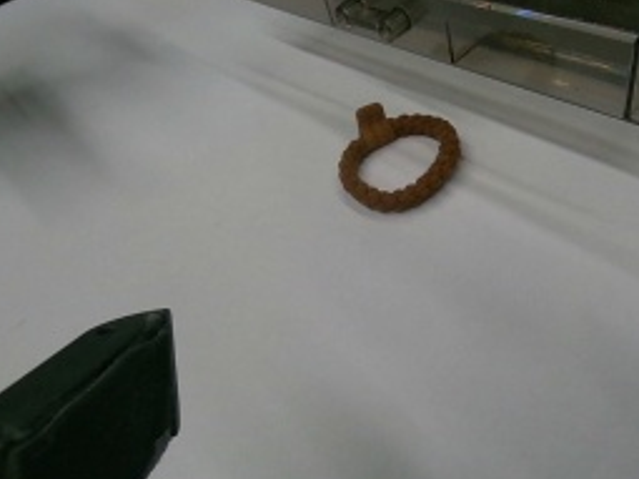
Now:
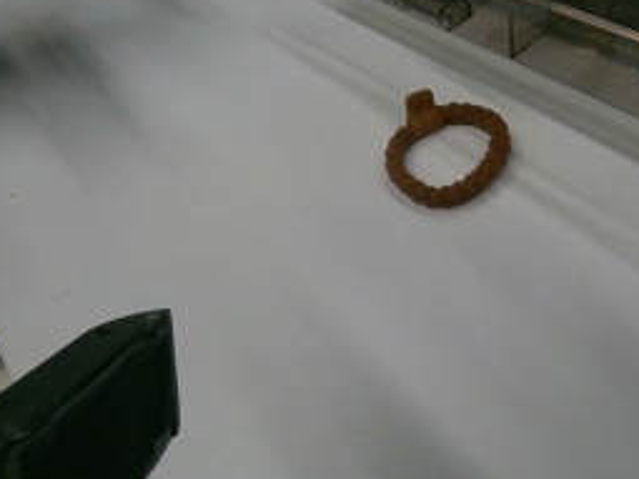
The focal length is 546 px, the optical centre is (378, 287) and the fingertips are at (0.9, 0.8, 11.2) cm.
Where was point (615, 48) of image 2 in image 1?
[556, 56]
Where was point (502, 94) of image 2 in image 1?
[449, 104]
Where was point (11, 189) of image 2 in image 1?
out of view
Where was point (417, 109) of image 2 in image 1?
[368, 122]
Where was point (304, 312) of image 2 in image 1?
[262, 322]
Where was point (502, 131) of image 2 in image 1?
[451, 136]
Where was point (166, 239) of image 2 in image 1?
[124, 264]
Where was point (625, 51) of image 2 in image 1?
[564, 58]
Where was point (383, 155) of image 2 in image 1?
[337, 166]
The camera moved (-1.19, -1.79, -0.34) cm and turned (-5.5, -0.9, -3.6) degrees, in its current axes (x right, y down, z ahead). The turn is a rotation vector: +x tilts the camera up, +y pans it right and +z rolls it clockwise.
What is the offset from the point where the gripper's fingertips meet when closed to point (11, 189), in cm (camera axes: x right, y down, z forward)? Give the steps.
Match in image 1: out of view, so can't triangulate
Depth by eye: about 27.1 cm
Right of the camera: about -18.4 cm
Down from the camera: about -4.9 cm
Offset = (right, down, depth) - fingertips = (-18.4, -4.9, 27.1) - (0.9, 0.8, 11.2) = (-19.3, -5.7, 15.9) cm
Between the fingers? no
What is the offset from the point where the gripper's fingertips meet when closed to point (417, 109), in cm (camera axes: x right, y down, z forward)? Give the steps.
Match in image 1: (368, 122)
Lens distortion: small
Corrected for the turn = (368, 122) rotated by (5.5, 0.9, 3.6) degrees = (389, 63)
Disparity in y = 63 - 109 = -46 px
Pixels from centre = 63 - 287 = -224 px
Depth = (focal length * move down - pixels from centre * move ahead) / disparity = (546 * (-1.79) - (-224) * (-0.34)) / (-46) = (-977.34 - 76.16) / (-46) = -1053.5 / (-46) = 22.9 cm
Right of the camera = (x - centre x) * depth / focal length = (417 - 378) * 22.9 / 546 = 1.6 cm
Down from the camera = (y - centre y) * depth / focal length = (109 - 287) * 22.9 / 546 = -7.5 cm
Offset = (right, down, depth) - fingertips = (1.6, -7.5, 22.9) - (0.9, 0.8, 11.2) = (0.7, -8.3, 11.7) cm
Between the fingers? no
